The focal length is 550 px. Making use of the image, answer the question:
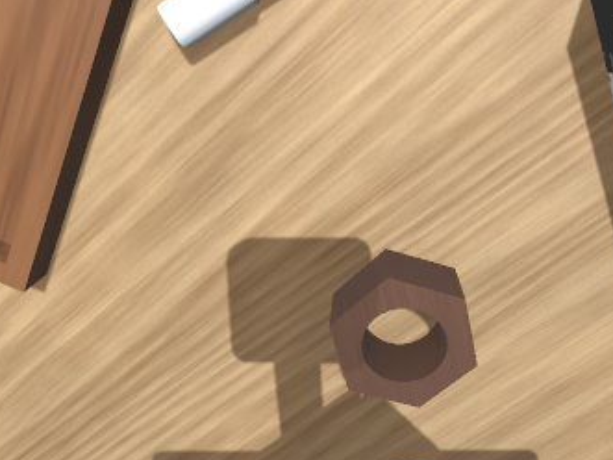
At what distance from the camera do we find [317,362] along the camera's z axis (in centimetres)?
18.1

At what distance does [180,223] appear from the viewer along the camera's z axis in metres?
0.168

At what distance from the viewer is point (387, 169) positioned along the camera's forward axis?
0.510ft

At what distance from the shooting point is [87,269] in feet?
0.582

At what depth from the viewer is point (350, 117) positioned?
0.151 m

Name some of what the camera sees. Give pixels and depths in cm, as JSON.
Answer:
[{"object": "nut", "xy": [412, 360], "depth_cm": 16.5}]

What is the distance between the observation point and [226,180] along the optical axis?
0.162 metres

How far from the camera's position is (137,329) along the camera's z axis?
0.602 feet
